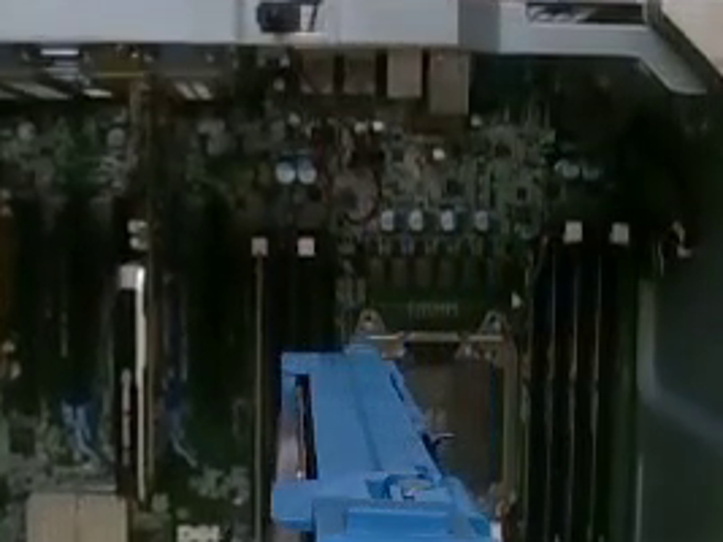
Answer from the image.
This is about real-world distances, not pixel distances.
Between the spot at [190, 172] and the spot at [402, 123], the distance is 96 millimeters.
The spot at [699, 44] sits 337 millimeters from the camera.
The camera sees the spot at [329, 245] at a depth of 478 millimeters.
Measured in 3D, the distance from the spot at [329, 245] to the spot at [391, 66] is 84 millimeters.
A string stretched from the spot at [699, 44] to the spot at [423, 277] would measure 181 millimeters.
